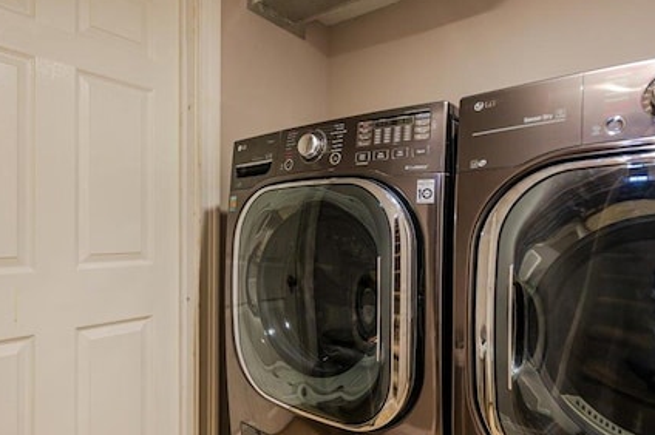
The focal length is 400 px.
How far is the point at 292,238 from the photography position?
1203mm

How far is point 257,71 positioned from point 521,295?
4.68 feet

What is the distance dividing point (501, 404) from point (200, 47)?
149 cm

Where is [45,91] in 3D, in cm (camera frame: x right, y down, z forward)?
(-83, -37, 117)

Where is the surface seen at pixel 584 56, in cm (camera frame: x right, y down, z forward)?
(94, -59, 145)

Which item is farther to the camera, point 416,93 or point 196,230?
point 416,93

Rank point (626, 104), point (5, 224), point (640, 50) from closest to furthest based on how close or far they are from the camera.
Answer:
point (626, 104)
point (5, 224)
point (640, 50)

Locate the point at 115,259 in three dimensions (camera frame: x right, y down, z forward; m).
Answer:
(-0.71, 0.14, 1.33)

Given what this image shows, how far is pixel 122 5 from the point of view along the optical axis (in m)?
1.35

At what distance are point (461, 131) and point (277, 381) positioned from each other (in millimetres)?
856

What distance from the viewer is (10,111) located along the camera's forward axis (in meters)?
1.10

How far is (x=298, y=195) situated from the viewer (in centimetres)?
114

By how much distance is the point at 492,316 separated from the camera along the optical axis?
79 centimetres

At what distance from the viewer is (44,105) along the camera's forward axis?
1.17 m

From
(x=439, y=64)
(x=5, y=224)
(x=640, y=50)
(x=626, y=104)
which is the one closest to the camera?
(x=626, y=104)

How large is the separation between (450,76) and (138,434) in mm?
1862

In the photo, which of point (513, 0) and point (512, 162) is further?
point (513, 0)

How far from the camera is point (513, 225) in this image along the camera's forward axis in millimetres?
783

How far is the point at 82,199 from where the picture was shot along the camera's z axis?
1245 millimetres

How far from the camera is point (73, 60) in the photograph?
123cm

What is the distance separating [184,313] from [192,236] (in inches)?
11.5

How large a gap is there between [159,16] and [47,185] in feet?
2.41

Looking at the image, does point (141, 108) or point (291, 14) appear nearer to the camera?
point (141, 108)
